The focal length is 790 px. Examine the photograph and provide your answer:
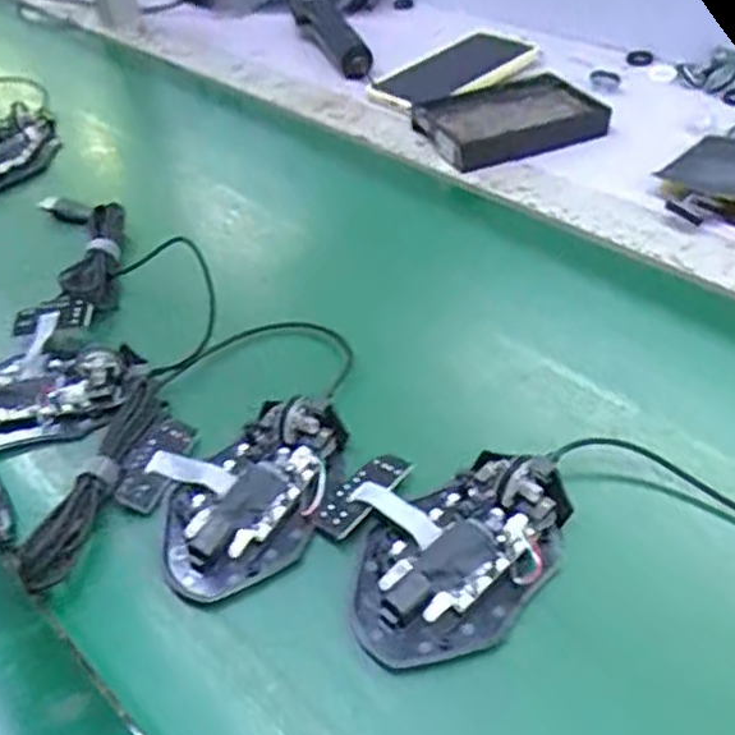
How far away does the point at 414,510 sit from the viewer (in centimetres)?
36.3

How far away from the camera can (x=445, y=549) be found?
13.68 inches

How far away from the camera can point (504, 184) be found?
584 mm

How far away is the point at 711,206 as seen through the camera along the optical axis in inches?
20.64

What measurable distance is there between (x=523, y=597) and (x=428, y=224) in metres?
0.41

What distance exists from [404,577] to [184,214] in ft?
1.26

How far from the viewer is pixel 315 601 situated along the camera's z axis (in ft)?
1.12

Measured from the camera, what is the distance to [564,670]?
31.5cm

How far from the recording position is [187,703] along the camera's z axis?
0.32 metres

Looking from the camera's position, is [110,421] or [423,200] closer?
[110,421]

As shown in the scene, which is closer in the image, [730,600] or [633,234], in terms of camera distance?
[730,600]

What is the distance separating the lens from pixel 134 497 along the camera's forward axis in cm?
38.3

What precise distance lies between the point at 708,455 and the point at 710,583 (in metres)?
0.07

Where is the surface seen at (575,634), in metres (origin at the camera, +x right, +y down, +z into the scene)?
(0.086, 0.110, 0.325)

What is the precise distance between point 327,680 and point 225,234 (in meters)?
0.35

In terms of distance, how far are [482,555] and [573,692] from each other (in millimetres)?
65

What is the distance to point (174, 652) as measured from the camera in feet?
1.08

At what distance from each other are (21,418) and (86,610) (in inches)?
5.08

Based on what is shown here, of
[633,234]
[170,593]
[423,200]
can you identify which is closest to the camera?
[170,593]

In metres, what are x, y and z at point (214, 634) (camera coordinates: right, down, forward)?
(-0.066, 0.114, 0.336)

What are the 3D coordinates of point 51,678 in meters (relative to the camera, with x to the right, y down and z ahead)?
(-0.130, 0.128, 0.325)

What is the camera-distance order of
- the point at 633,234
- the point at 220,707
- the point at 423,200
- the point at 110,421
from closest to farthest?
the point at 220,707 → the point at 110,421 → the point at 633,234 → the point at 423,200

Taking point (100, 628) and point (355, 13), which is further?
point (355, 13)
